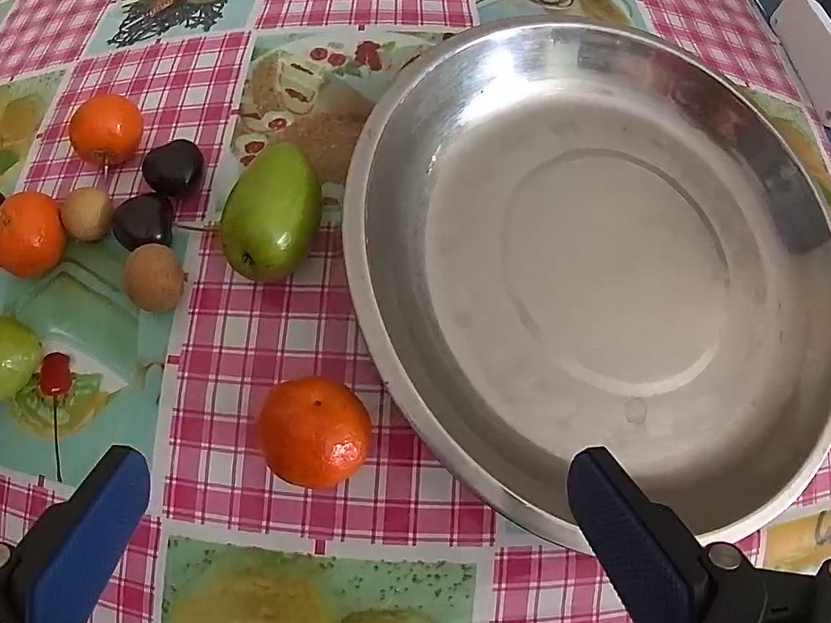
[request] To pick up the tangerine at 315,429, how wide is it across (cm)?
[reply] 3.5cm
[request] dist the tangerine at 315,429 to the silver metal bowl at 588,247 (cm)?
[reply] 13.2cm
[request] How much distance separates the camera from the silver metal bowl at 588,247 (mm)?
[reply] 188mm
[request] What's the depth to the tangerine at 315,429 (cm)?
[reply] 14.4cm
